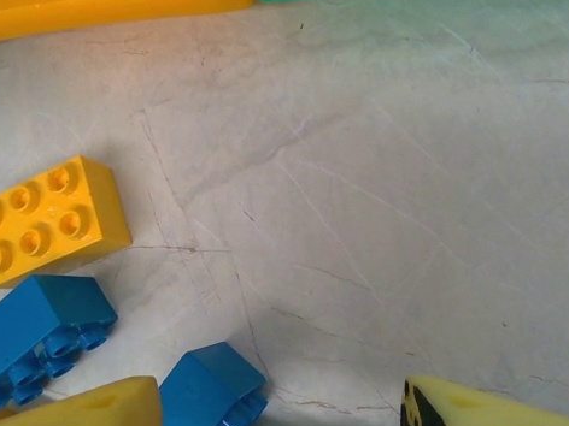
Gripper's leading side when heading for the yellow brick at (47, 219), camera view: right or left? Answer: left
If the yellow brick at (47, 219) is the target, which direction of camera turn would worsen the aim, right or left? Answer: right
